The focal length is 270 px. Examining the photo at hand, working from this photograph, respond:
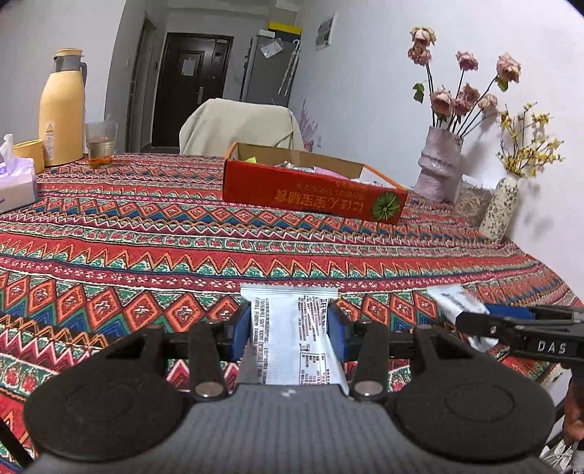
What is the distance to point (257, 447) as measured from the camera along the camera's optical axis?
0.041 m

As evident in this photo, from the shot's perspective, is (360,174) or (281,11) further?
(281,11)

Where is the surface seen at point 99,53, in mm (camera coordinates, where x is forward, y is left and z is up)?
(1632, 1816, 1813)

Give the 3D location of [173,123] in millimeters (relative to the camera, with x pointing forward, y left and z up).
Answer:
(4075, 2005, 2069)

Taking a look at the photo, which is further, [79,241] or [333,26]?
[333,26]

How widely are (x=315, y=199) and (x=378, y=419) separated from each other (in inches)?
16.05

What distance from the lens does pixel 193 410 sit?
0.050 m

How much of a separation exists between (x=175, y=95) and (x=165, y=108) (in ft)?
0.949

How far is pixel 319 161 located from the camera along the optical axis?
0.632 metres

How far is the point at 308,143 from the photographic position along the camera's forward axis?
223.1 cm

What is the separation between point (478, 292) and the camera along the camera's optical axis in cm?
31.6

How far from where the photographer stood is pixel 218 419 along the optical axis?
0.048 meters

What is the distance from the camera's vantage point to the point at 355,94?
4.923 ft

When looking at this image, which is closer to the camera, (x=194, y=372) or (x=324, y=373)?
(x=194, y=372)

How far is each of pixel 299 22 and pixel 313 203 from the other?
3482mm

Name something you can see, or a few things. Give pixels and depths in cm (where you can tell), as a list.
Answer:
- patterned tablecloth [146,237]: 28.7 cm
- glass [101,140]
- tissue pack [16,179]
- white snack packet [292,328]: 13.2 cm
- red cardboard box [310,193]: 43.4 cm
- yellow thermos [62,109]

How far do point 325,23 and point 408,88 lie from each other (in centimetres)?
151.1

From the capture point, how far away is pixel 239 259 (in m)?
0.287
